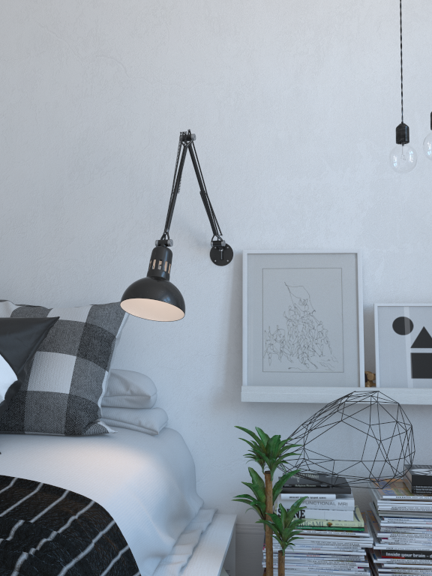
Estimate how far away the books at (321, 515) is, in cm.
232.0
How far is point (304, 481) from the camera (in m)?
2.33
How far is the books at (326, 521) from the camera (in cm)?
231.3
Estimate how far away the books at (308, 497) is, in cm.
233.2
